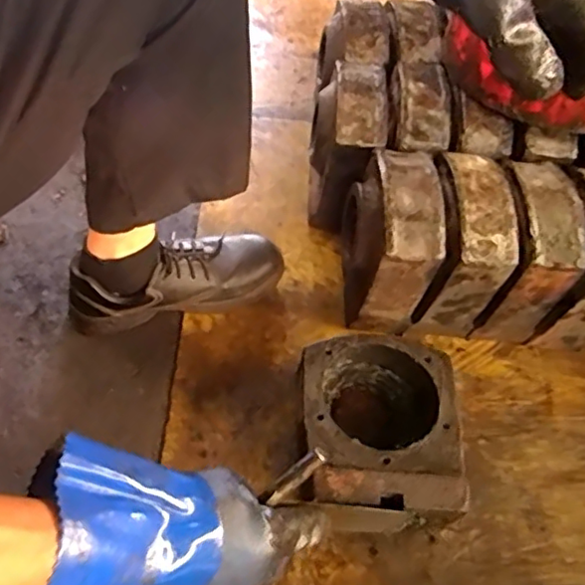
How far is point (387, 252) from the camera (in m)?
0.664
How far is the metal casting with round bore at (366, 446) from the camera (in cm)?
63.3
